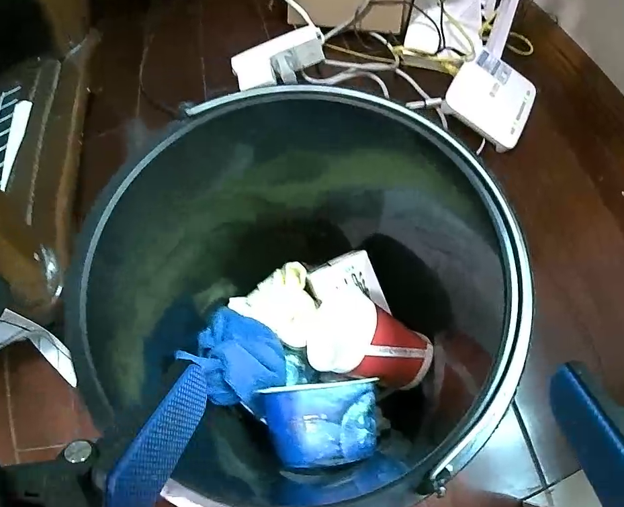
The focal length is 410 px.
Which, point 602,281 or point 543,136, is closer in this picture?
point 602,281

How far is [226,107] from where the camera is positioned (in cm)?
23.7

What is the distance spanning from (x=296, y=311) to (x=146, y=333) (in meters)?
0.130

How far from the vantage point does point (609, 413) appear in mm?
68

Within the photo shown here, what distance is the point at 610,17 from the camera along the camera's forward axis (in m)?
0.392

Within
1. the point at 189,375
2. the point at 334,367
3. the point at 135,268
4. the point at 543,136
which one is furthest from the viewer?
the point at 543,136

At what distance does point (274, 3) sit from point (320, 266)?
0.590 metres

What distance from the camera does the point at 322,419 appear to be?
0.778 ft

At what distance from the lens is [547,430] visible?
0.345 meters

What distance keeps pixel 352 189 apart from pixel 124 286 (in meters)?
0.176

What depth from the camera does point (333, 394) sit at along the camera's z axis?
244 mm

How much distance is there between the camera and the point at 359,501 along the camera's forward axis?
14.1cm

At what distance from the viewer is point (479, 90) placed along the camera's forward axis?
48.2 cm

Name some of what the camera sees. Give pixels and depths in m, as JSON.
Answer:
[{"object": "small white printed carton", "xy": [352, 276], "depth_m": 0.342}, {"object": "red-and-white paper cup", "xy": [372, 340], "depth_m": 0.278}, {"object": "yellowish rag", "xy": [281, 299], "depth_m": 0.343}, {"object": "blue paper cup", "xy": [322, 424], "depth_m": 0.236}, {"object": "crumpled blue cloth", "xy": [241, 356], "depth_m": 0.289}, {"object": "white router", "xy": [489, 105], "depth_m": 0.480}]

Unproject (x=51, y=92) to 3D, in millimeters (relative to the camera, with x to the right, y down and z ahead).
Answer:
(-429, -248, 528)

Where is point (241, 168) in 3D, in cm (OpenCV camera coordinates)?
(-5.1, -5.9, 28.4)

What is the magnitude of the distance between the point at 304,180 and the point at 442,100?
319 mm

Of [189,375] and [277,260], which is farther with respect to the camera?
[277,260]
